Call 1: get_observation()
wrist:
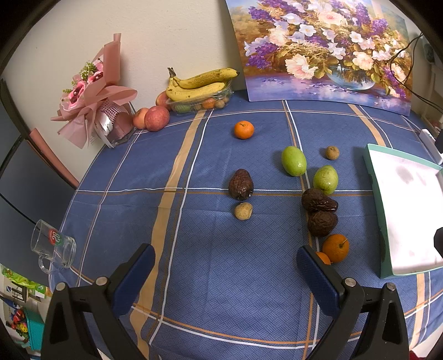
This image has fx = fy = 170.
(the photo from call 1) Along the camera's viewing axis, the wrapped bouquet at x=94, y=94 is 26.2 cm out.
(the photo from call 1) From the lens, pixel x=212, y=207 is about 25.8 cm away.
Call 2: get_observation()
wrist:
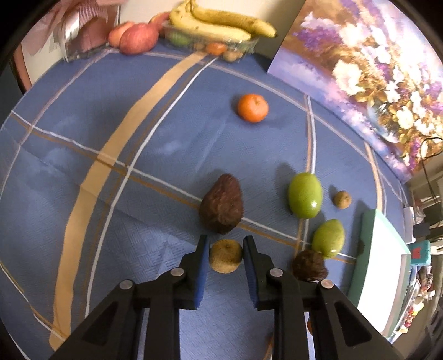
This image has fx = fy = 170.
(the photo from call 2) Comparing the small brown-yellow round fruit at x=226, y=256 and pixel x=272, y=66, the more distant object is pixel x=272, y=66.
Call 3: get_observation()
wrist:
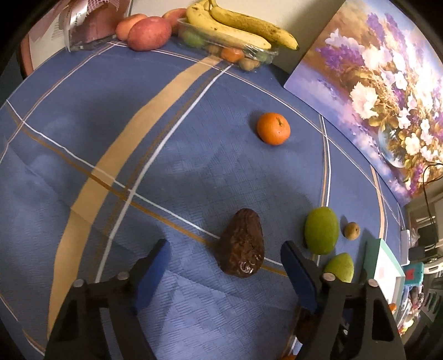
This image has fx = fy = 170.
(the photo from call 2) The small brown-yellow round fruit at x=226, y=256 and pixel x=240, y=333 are 10.0 cm apart.
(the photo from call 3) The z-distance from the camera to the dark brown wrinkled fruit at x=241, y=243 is 11.4 cm.
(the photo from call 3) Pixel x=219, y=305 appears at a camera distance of 11.7 cm.
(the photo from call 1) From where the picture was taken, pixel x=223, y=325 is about 16.1 cm away.
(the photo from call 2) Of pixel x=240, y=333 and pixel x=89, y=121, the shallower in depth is pixel x=240, y=333.
